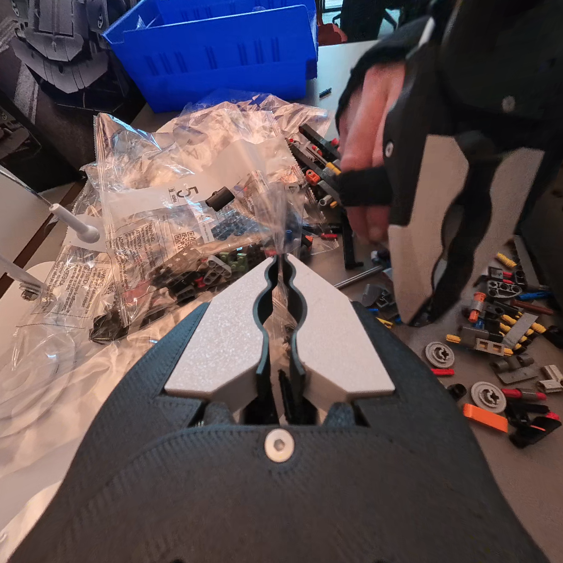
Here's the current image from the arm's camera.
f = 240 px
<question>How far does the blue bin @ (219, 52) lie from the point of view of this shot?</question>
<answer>Approximately 329 mm</answer>
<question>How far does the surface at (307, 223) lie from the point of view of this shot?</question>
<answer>Approximately 232 mm</answer>
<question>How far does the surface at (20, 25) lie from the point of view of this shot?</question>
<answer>Approximately 256 mm</answer>
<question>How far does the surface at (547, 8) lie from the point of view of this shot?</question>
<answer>Approximately 94 mm</answer>
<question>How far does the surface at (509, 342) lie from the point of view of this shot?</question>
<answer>Approximately 167 mm</answer>
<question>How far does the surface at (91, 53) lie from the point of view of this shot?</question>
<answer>Approximately 333 mm</answer>
